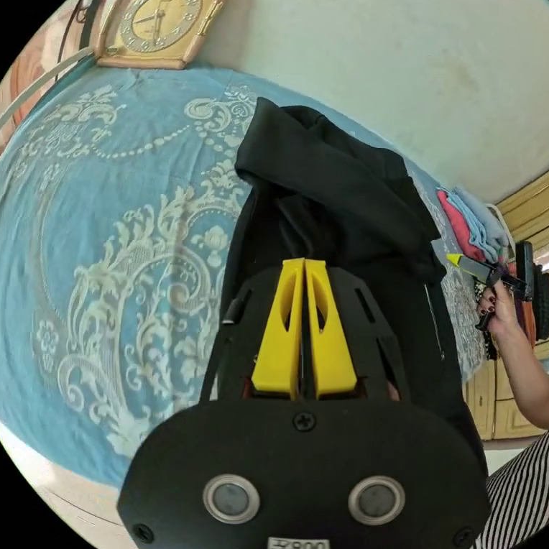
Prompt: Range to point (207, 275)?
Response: approx. 0.264 metres

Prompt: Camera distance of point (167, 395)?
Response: approx. 0.194 metres

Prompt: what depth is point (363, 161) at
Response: approx. 0.429 metres

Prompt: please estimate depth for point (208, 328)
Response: approx. 0.241 metres

